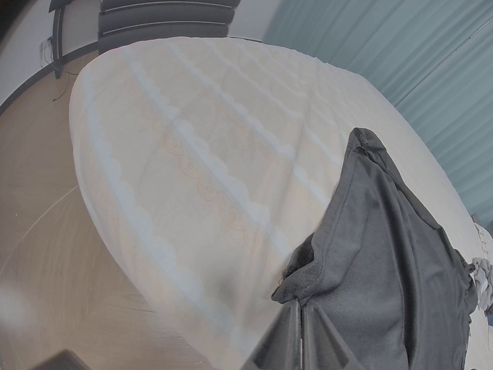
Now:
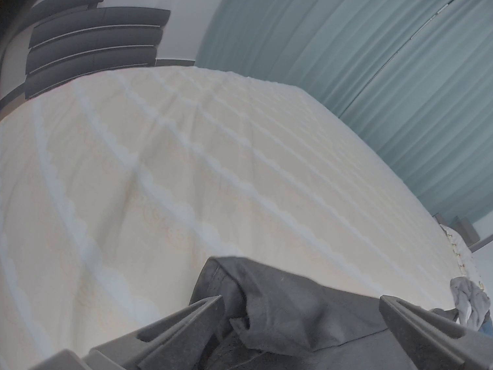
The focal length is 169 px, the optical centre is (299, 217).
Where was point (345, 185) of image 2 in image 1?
[400, 149]
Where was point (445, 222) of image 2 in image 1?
[480, 223]
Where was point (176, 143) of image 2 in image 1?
[317, 96]
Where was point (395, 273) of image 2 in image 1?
[429, 208]
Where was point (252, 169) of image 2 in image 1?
[353, 120]
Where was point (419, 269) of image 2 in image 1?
[447, 223]
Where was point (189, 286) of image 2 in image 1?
[342, 148]
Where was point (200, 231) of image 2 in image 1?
[341, 134]
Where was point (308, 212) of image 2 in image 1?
hidden
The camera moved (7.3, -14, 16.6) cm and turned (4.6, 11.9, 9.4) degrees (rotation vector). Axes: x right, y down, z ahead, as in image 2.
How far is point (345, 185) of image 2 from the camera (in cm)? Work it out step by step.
Match in image 1: (400, 149)
Lens distortion: too large to triangulate
Estimated depth ≈ 36.1 cm
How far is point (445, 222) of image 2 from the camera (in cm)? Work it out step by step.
Match in image 1: (480, 223)
Lens distortion: too large to triangulate
Estimated depth ≈ 138.2 cm
